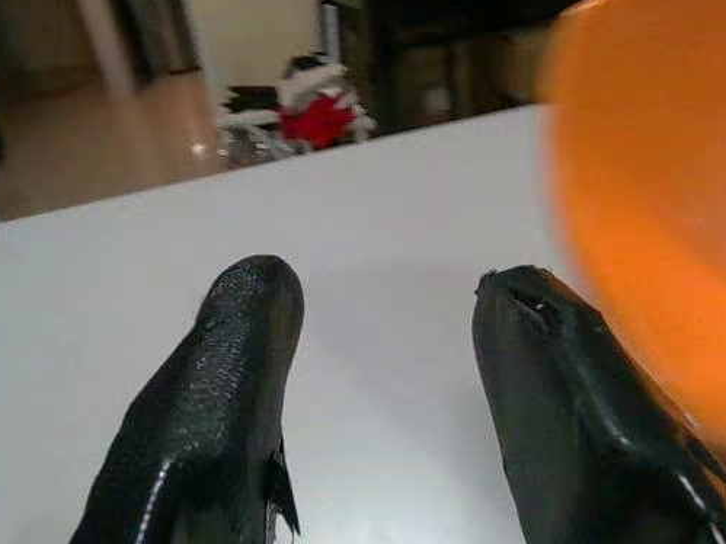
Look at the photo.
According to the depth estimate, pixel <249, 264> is 8.8 centimetres from the camera.
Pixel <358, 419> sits 25.0 centimetres from the camera.
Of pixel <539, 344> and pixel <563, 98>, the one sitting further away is pixel <563, 98>.
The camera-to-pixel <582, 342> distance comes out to 7.1 centimetres.
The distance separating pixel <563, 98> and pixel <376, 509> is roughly 16.4 centimetres.
